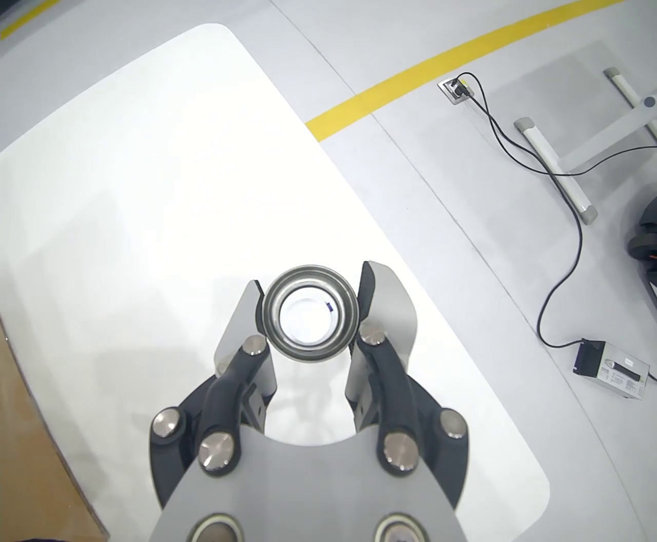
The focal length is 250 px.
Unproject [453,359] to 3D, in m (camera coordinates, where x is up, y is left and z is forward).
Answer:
(-0.078, -0.114, 0.217)

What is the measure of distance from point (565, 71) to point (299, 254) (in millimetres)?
1663

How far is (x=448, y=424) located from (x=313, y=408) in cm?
16.3

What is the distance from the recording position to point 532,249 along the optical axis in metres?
0.851

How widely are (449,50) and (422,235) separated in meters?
0.870

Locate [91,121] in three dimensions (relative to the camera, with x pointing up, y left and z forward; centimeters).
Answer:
(14.9, 23.1, 22.4)

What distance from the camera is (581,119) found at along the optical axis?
961 mm

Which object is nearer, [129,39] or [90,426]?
[90,426]

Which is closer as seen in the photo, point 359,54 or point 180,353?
point 180,353

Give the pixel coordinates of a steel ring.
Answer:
(348,316)

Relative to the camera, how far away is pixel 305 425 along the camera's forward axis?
20.3cm

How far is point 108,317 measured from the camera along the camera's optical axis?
0.207m

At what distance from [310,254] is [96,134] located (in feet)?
0.792

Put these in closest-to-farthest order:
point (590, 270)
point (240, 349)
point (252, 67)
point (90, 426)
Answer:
point (240, 349) → point (90, 426) → point (252, 67) → point (590, 270)

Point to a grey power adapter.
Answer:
(611, 366)

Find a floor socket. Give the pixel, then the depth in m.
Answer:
[454, 91], 0.947 m

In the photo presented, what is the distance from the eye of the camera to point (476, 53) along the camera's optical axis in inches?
39.12

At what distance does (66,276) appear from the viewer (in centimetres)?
20.7

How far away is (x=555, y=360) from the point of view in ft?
2.606

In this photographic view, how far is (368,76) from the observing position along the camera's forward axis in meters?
0.950
